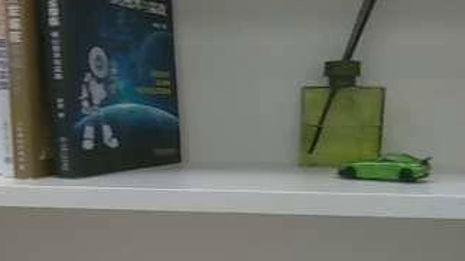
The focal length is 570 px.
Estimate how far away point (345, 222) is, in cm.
67.3
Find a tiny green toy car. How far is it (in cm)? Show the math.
Location: (393, 166)
Opposite edges: (342, 167), (429, 167)
Span in the image = 429 - 342 = 87 px
True span: about 7.3 cm
Depth = focal length * true span / span in the image = 570 * 7.3 / 87 = 47.8 cm
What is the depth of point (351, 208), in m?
0.43
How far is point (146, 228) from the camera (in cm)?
70.5
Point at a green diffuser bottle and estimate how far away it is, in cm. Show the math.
Location: (341, 111)
Opposite edges: (302, 112), (383, 116)
Span in the image = sqrt((383 - 302)^2 + (116 - 112)^2) = 81 px
True span: about 8.6 cm
Depth = focal length * true span / span in the image = 570 * 8.6 / 81 = 60.5 cm
